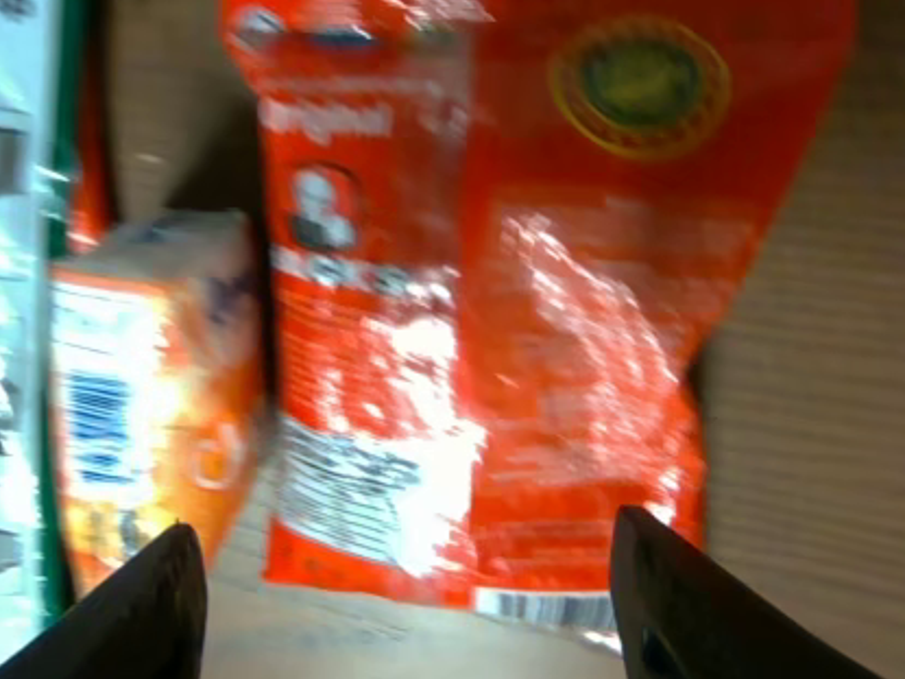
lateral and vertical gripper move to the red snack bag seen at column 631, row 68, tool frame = right by 1.6 in, up by 2.4 in
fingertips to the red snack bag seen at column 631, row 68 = 3.6 in
